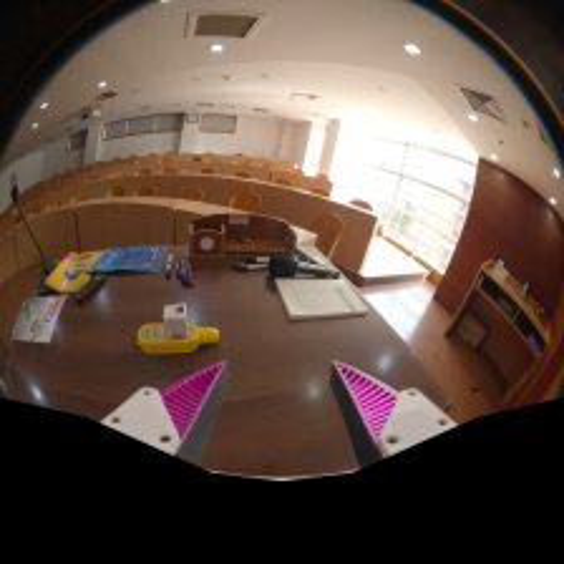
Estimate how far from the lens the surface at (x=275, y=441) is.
0.29 m
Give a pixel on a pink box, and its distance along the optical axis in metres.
not in frame
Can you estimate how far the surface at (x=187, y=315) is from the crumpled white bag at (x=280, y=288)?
can't see any crumpled white bag
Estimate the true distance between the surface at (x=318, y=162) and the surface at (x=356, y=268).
4.54 m
